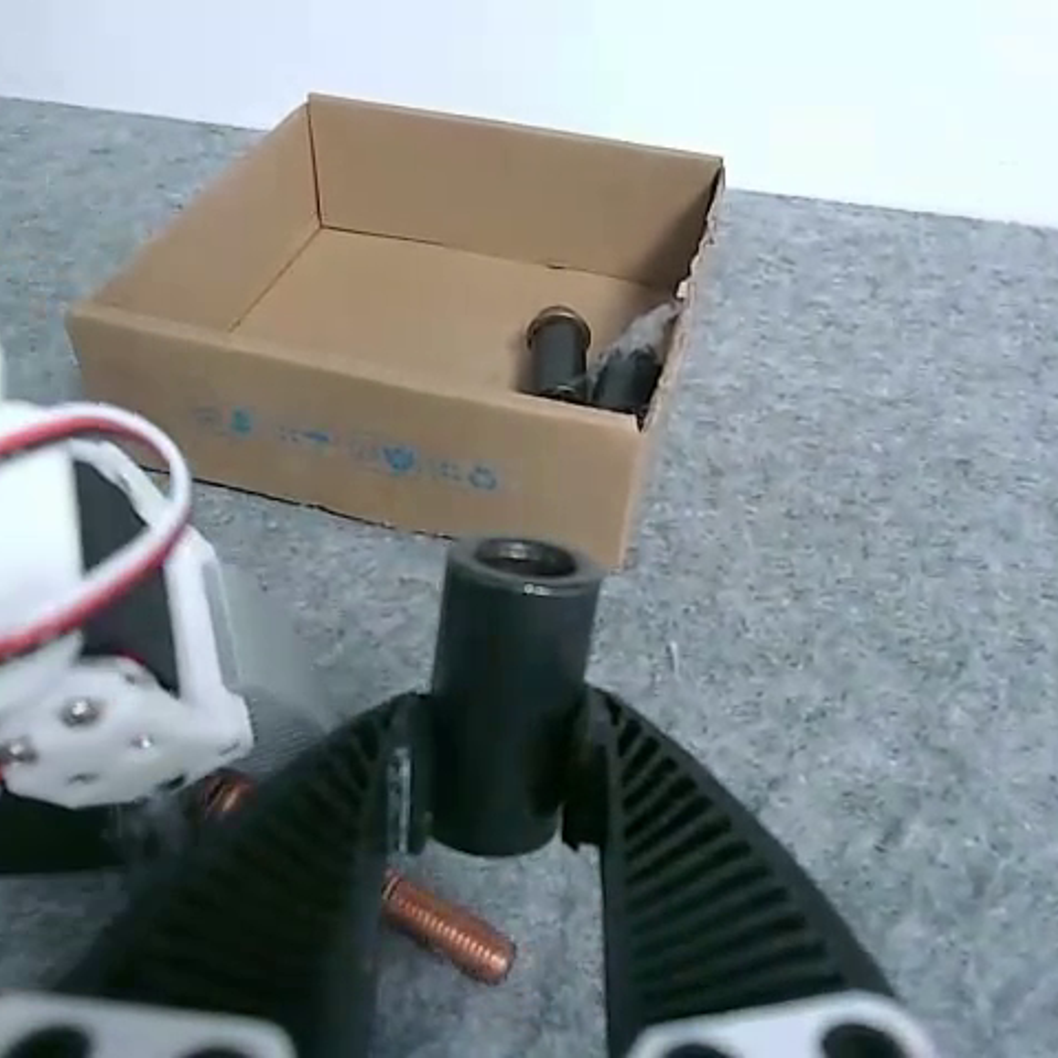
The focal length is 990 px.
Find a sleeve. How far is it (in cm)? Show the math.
Position in the image: (503, 695)
Edge pixels: (430, 687), (576, 710)
Size in the image = √((576 - 430)² + (710 - 687)²) = 148 px
Real size ≈ 1.9 cm
Depth = focal length × real size / size in the image = 990 × 1.9 / 148 = 12.7 cm
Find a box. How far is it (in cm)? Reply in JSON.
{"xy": [366, 452], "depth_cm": 25.6}
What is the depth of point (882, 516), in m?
0.28
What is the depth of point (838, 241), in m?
0.40
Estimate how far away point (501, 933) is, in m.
0.19
